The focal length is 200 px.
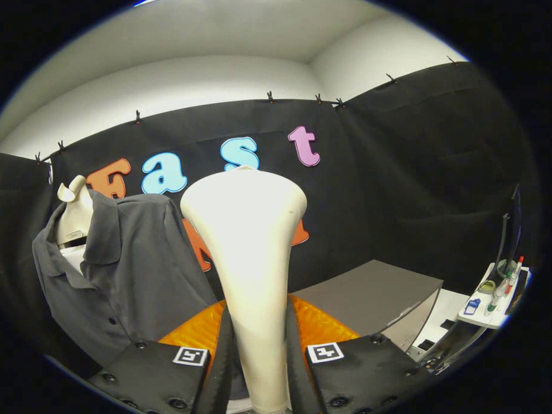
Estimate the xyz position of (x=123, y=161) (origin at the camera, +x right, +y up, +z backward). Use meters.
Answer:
(-0.806, 0.299, -0.791)

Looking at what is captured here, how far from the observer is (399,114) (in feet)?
2.928

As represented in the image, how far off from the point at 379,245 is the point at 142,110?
1871 millimetres

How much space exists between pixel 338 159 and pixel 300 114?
437 mm

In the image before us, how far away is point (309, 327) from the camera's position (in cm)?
8.9

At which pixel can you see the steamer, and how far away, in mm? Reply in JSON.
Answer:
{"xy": [246, 257], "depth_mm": 112}

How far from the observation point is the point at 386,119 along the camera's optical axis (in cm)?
99.6

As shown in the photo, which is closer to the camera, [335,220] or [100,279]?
[100,279]

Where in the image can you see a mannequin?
(74, 212)

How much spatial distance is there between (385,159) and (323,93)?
0.809 metres

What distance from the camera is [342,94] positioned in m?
1.339

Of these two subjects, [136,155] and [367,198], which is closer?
[136,155]

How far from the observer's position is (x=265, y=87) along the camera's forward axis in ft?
3.766

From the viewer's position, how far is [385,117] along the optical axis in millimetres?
1001

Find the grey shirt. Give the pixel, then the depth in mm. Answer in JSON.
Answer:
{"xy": [127, 276], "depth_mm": 247}

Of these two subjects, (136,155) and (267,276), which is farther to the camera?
(136,155)

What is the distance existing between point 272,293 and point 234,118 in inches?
45.32

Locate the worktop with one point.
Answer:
(447, 314)

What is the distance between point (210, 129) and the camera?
968 millimetres

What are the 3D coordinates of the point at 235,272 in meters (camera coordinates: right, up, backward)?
(-0.024, -0.045, -0.110)

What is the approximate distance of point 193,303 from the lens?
10.55 inches

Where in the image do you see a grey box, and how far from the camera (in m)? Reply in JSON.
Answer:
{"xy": [378, 297], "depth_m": 0.410}
